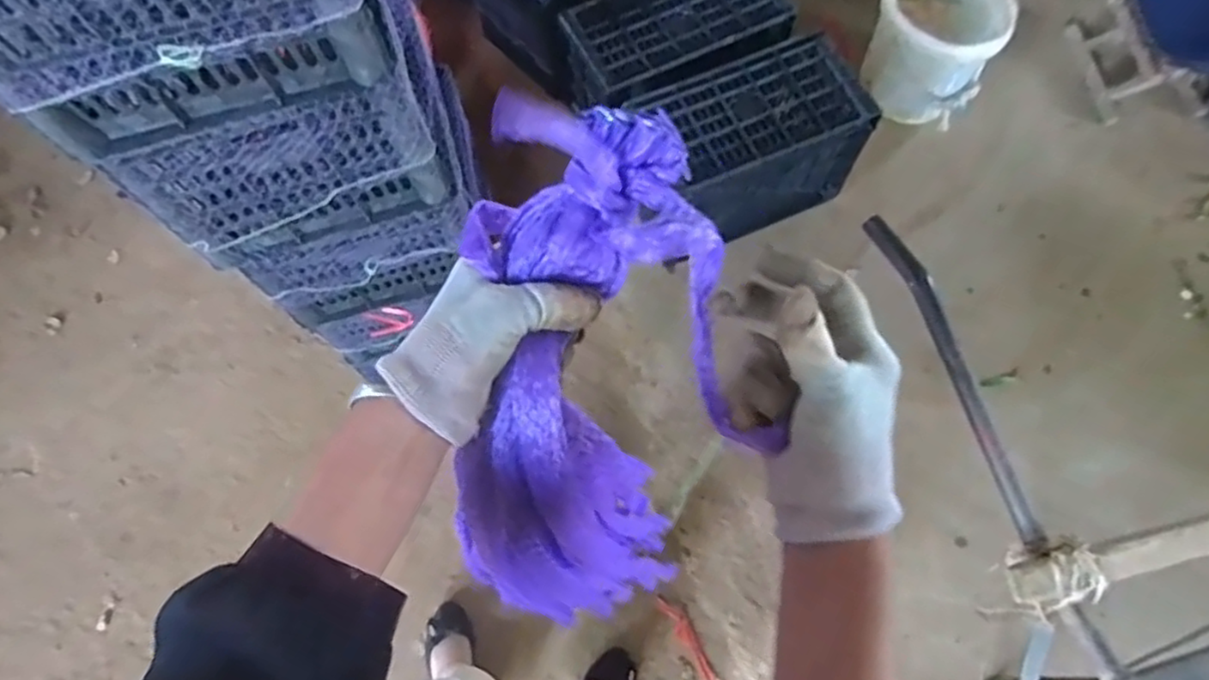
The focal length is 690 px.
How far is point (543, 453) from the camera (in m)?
0.367
